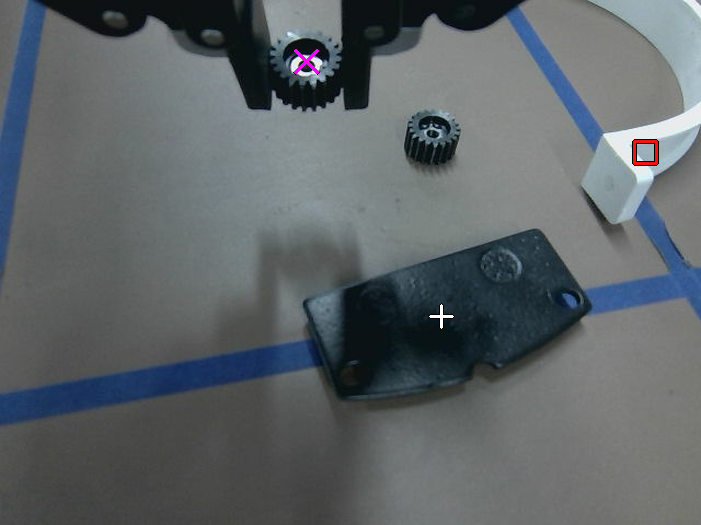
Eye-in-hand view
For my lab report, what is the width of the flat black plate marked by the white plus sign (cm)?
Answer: 4.1 centimetres
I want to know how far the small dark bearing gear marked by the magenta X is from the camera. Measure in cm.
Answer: 12.7 centimetres
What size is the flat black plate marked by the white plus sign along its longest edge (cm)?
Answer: 8.9 centimetres
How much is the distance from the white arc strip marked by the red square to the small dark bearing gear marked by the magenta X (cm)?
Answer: 14.0 centimetres
